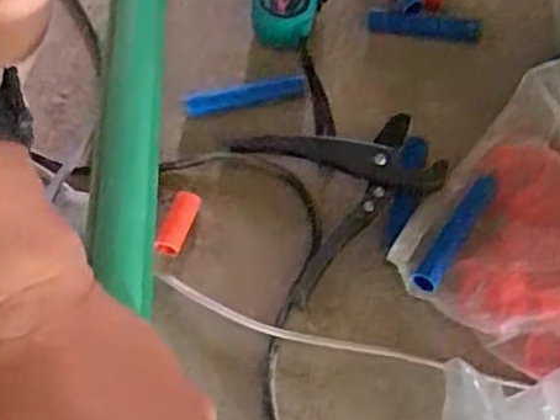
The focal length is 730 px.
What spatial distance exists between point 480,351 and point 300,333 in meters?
0.137

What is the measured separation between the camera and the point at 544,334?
0.520 meters

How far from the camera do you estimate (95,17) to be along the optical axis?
29.17 inches

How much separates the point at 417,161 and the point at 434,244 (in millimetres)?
71

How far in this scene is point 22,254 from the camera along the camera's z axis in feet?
0.768

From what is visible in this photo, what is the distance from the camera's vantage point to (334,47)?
0.713 metres

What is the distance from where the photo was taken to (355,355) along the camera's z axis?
0.551 meters

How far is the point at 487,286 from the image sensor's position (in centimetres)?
53.8

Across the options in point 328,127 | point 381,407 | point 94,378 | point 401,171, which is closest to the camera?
point 94,378

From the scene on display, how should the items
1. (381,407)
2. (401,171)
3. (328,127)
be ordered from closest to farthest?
(381,407) → (401,171) → (328,127)

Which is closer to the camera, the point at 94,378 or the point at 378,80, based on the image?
the point at 94,378

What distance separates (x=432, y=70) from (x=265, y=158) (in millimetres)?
188

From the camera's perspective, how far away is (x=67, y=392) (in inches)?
8.71

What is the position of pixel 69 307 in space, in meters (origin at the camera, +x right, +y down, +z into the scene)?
(-0.069, 0.032, 0.239)

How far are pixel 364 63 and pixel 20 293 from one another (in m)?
0.533

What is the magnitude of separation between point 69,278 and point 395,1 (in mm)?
519

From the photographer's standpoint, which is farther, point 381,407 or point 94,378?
point 381,407

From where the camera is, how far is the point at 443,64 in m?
0.693

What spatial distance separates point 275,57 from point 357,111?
0.304ft

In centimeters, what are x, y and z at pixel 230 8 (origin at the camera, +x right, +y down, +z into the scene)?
(-4.8, -19.3, 71.4)

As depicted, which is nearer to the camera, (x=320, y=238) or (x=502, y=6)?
(x=320, y=238)

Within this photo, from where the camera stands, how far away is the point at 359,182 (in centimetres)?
60.9

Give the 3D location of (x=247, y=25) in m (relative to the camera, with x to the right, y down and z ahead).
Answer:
(-0.031, -0.174, 0.701)
